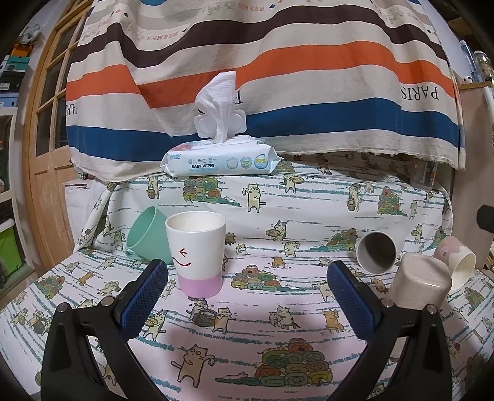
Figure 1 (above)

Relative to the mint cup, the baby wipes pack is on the right in the image.
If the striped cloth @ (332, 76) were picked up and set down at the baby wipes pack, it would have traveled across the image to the left.
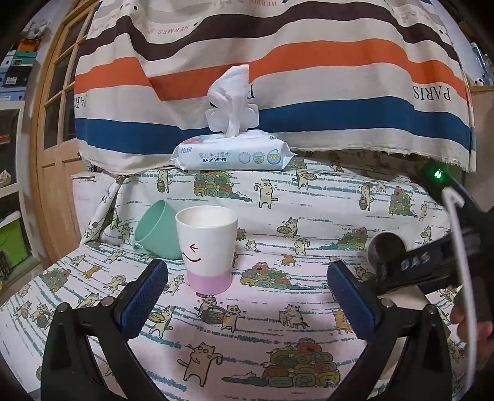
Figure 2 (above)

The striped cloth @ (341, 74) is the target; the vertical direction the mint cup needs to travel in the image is up.
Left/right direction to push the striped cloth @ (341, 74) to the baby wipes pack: left.
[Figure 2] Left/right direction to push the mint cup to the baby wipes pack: right.
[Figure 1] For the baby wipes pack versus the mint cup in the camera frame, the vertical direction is up.
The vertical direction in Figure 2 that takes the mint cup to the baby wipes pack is up.
